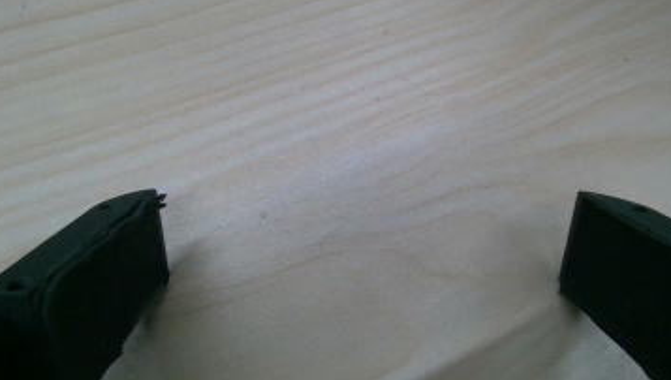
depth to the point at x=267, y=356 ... 0.090 m
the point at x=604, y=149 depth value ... 0.114 m
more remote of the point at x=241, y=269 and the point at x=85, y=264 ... the point at x=241, y=269
